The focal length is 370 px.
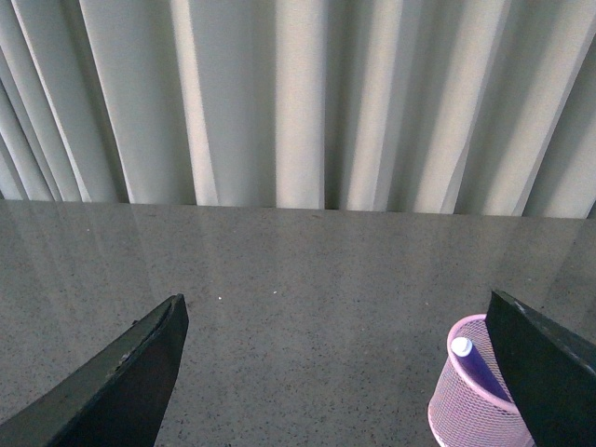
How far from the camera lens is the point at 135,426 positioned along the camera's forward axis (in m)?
0.075

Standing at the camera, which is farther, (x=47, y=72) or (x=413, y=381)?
(x=47, y=72)

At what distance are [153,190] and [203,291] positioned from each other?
0.918 ft

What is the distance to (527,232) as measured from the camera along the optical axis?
634 mm

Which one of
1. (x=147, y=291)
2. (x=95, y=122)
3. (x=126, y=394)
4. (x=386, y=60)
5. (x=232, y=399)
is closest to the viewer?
(x=126, y=394)

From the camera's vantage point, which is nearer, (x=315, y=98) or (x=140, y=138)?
(x=315, y=98)

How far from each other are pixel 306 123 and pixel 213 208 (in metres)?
0.231

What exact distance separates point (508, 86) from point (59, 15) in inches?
27.10

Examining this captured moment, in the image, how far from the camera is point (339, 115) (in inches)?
24.51

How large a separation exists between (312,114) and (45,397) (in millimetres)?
552

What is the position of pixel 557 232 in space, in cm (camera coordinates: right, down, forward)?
(45.0, 0.6, 63.8)

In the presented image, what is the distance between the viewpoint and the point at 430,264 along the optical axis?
54.7 cm

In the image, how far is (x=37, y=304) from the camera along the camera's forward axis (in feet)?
1.506

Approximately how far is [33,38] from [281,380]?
1.847 feet

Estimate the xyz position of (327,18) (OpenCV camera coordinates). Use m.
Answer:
(0.041, -0.291, 0.508)

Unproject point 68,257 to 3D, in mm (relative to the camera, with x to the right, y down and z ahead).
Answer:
(-338, 42, 543)

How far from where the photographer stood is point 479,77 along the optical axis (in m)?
0.533

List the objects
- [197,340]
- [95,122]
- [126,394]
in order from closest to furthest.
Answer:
[126,394]
[197,340]
[95,122]

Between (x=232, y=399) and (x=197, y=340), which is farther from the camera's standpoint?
(x=197, y=340)

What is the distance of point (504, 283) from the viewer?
1.685ft

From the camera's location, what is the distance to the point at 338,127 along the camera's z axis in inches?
24.92

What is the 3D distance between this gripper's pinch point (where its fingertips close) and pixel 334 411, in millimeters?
290

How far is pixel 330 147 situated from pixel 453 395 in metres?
0.456

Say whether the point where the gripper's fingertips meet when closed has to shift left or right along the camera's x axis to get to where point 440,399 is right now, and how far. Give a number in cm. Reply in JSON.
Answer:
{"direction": "right", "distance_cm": 11.1}

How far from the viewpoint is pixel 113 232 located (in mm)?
601

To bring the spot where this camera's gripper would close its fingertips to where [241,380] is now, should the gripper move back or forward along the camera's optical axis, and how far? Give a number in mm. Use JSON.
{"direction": "forward", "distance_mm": 271}

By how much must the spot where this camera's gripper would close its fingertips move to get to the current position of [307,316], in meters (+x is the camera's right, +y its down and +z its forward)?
(0.003, 0.084, 0.350)
